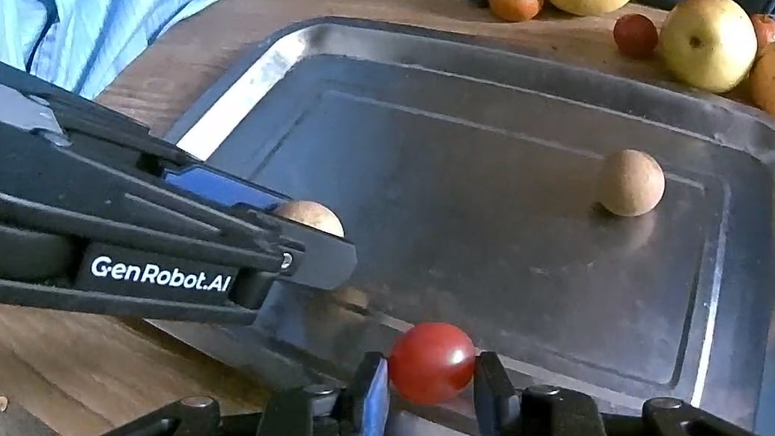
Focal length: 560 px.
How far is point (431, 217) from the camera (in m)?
0.233
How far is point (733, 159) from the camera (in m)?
0.236
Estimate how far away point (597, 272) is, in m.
0.208
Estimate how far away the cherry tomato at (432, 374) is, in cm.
15.0
